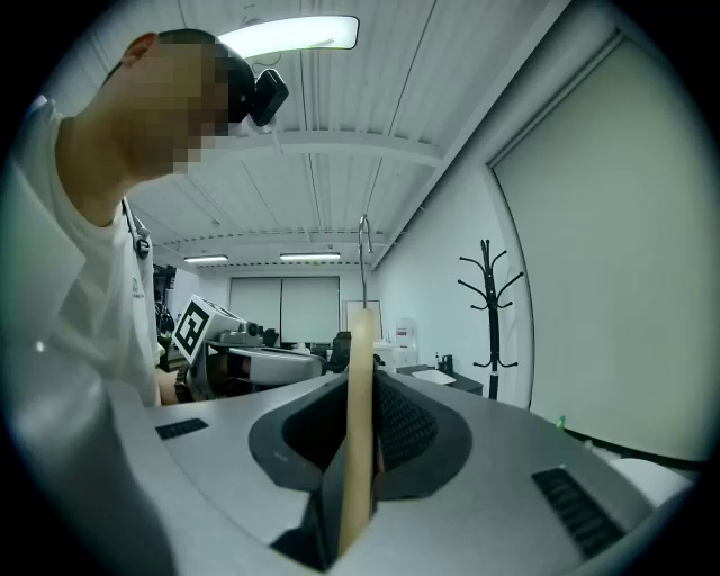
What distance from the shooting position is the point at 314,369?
6.19 inches

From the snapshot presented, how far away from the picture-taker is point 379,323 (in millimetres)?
4351

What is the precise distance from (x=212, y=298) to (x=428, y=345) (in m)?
5.985

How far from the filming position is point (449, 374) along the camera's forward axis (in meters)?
1.435

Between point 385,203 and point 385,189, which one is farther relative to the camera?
point 385,203

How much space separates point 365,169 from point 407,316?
2198 mm

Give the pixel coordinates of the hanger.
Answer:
[359, 429]

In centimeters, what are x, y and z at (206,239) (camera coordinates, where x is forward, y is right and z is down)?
(274.4, -323.2, -100.8)

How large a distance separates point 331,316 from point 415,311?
2.838m

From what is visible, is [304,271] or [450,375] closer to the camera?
[450,375]

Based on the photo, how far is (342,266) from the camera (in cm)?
487.1

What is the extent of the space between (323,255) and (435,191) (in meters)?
2.234

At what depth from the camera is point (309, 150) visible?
1154mm

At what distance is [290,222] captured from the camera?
2626 millimetres

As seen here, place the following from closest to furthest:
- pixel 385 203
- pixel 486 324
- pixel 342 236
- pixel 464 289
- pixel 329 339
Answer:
pixel 486 324
pixel 464 289
pixel 385 203
pixel 342 236
pixel 329 339

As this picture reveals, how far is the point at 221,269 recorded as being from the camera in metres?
4.461

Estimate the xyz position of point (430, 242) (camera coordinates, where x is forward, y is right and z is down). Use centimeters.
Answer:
(198.4, 85.1, -55.7)

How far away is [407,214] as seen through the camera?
2.221 meters

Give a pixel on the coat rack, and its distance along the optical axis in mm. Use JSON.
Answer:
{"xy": [492, 304], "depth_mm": 805}
